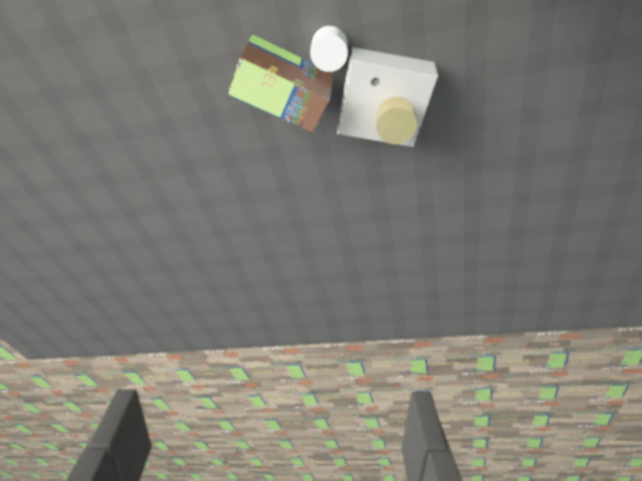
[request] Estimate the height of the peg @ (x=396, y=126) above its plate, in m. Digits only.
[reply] 0.02
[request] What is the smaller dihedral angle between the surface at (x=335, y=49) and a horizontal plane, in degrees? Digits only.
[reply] 0
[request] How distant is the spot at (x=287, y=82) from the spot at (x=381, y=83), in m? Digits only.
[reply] 0.08
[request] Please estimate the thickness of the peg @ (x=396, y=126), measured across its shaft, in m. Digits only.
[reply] 0.04
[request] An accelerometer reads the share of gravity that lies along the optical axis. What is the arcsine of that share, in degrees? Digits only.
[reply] 46
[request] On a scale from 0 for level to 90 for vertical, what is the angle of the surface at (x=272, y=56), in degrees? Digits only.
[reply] 90
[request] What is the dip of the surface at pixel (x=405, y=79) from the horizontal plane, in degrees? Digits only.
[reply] 0
